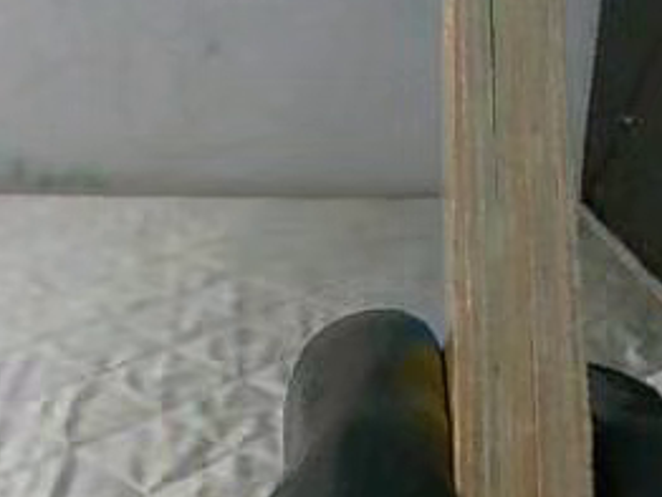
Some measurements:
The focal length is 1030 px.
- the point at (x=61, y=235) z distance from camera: 1.34 metres.
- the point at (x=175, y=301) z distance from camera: 1.16 metres.
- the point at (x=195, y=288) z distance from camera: 1.20 metres.
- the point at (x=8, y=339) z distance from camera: 1.06 metres.
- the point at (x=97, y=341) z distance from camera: 1.06 metres.
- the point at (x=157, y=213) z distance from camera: 1.43 metres.
